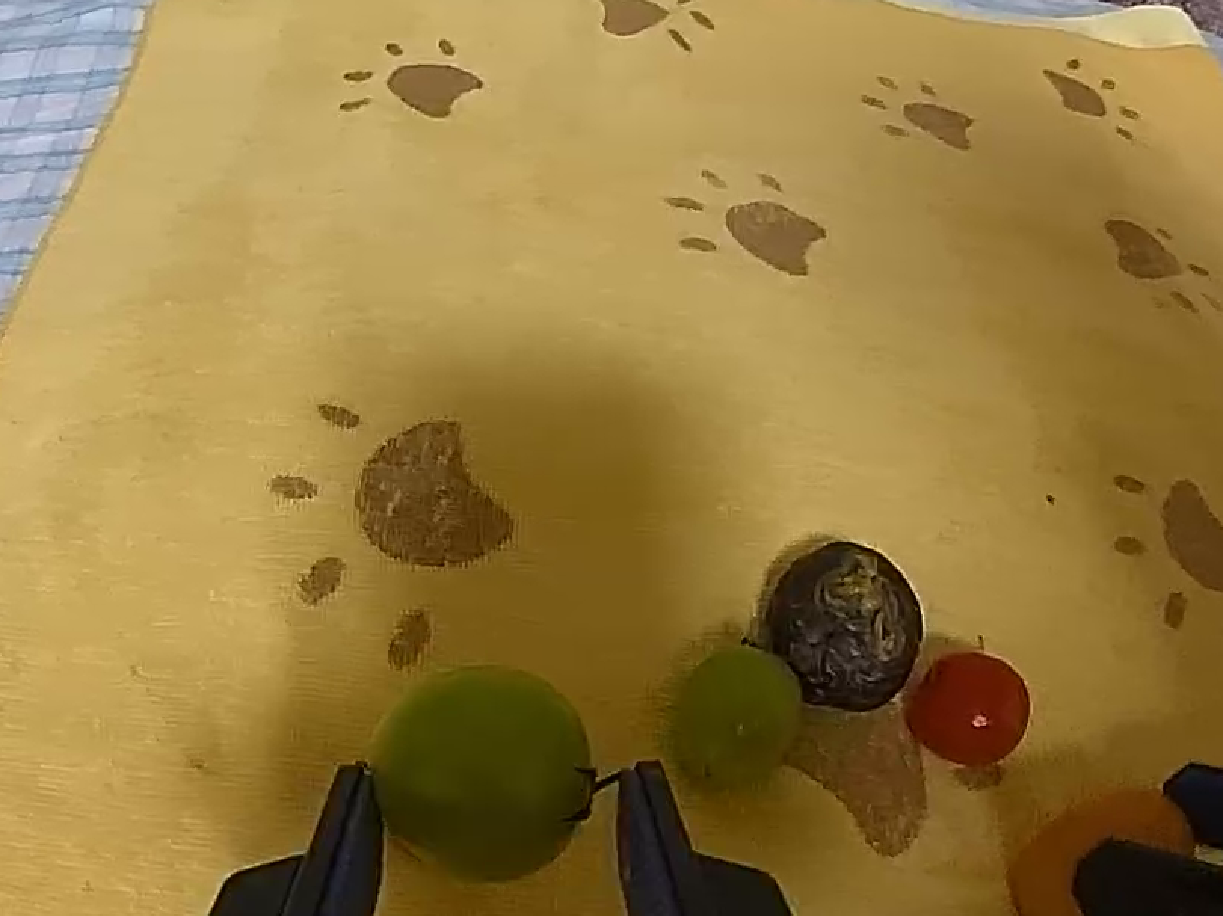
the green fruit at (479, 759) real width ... 3.0 cm
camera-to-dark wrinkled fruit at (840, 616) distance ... 20.3 cm
